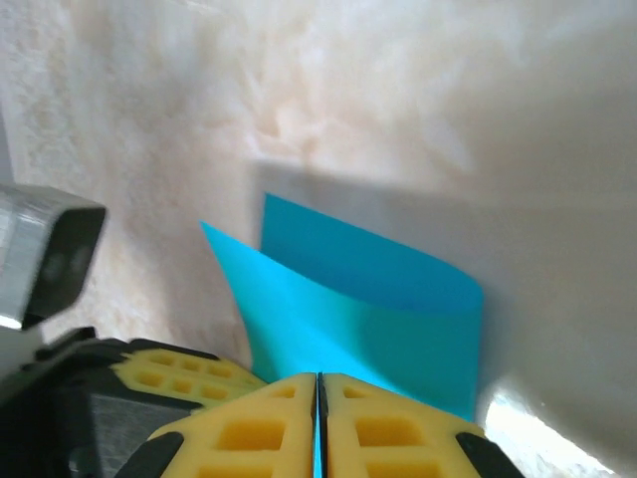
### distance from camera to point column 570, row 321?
Roughly 8 centimetres.

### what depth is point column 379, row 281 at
It's 11 centimetres away.

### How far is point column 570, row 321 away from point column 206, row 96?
Just about 15 centimetres.

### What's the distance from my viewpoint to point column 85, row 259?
About 15 centimetres.

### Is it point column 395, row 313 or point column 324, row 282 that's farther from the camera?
Point column 324, row 282, it's more distant.

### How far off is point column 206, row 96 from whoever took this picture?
Approximately 17 centimetres.

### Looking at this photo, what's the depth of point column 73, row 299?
It's 15 centimetres away.

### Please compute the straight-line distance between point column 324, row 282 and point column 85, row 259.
Roughly 10 centimetres in a straight line.

